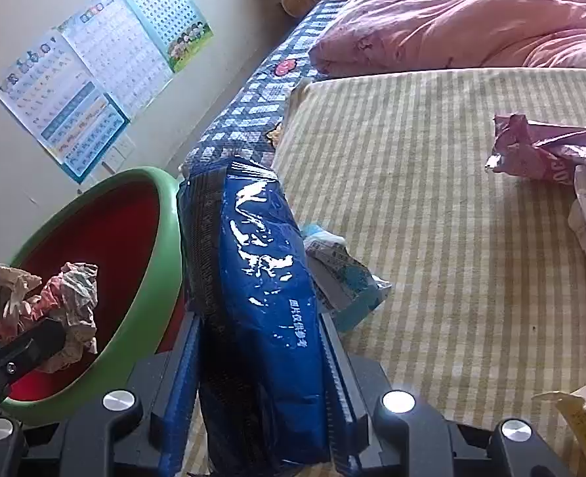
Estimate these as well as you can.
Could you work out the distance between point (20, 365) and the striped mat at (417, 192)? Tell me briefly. Roughly 26.6 cm.
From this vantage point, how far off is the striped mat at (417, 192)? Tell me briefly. About 27.5 cm from the camera.
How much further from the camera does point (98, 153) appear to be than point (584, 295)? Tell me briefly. By about 141.7 cm.
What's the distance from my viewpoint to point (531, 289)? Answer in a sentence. Its depth is about 20.1 cm.
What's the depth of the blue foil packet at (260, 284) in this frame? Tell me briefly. Estimated at 10.5 cm.
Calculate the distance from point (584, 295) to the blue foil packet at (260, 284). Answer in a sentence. I'd say 19.3 cm.
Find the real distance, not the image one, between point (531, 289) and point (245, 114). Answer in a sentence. It comes to 100.3 cm.
